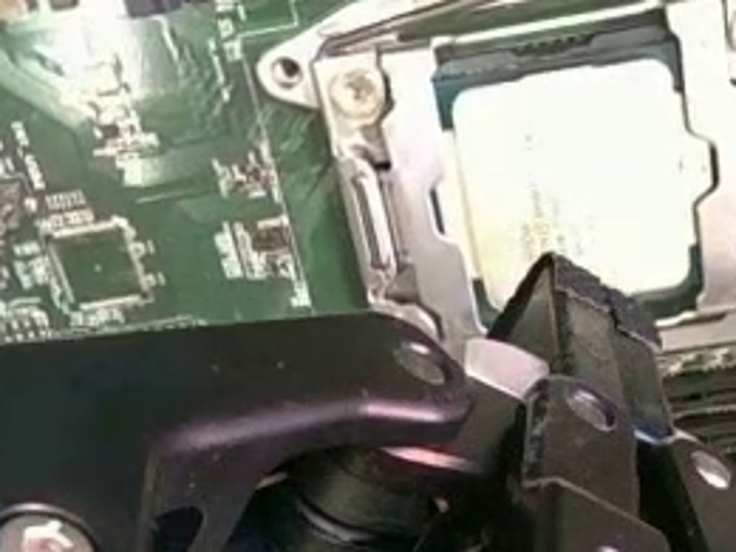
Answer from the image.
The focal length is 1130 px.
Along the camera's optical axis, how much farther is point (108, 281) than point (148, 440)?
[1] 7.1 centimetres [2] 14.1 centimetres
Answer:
2
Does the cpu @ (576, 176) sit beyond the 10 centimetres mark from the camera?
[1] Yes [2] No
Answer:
1
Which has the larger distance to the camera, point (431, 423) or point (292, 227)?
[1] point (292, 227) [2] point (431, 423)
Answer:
1
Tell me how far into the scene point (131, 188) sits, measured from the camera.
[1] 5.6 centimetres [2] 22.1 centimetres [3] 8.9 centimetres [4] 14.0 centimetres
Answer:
2
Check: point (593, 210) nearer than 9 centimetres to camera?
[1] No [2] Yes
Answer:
1
